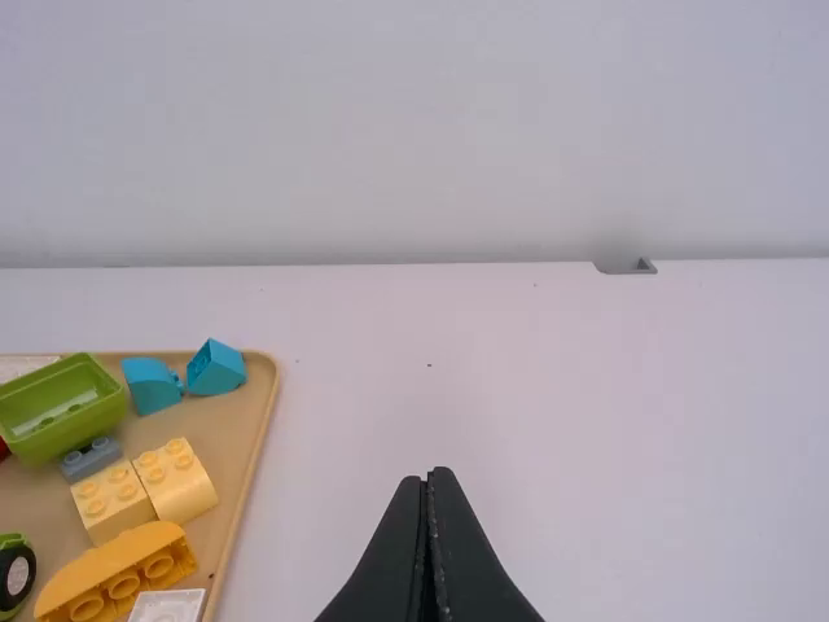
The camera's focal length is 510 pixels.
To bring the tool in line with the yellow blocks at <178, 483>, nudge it left.
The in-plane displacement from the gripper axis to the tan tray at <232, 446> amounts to 132 mm left and 158 mm down.
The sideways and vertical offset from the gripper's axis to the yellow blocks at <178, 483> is 145 mm left and 145 mm down.
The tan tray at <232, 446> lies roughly 286 mm from the fingertips.
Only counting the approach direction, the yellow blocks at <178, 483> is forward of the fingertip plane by 150 mm.
